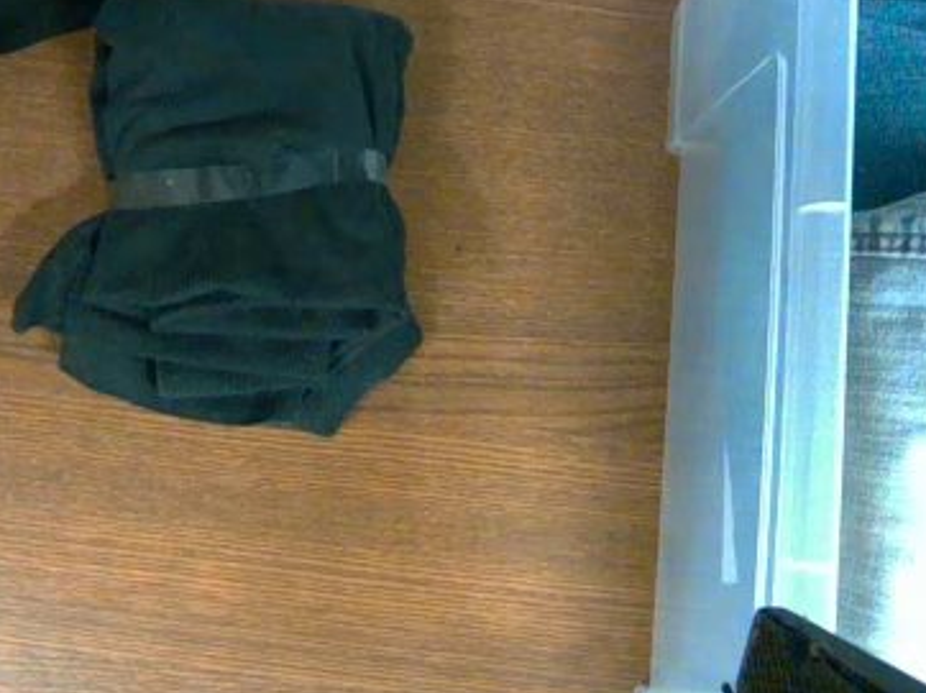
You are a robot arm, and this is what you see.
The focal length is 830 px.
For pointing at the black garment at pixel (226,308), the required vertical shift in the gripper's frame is down.
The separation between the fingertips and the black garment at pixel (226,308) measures 199 mm.
